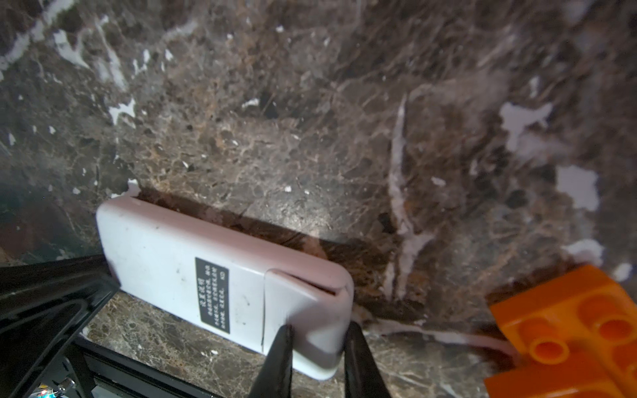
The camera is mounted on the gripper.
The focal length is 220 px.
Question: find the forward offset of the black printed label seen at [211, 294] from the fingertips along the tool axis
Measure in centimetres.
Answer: 1.1cm

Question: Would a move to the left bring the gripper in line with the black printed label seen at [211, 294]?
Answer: yes

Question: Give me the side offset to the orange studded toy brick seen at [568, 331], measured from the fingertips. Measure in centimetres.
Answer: 7.7cm to the right

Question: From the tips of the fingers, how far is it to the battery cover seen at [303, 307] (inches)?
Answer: 0.7in

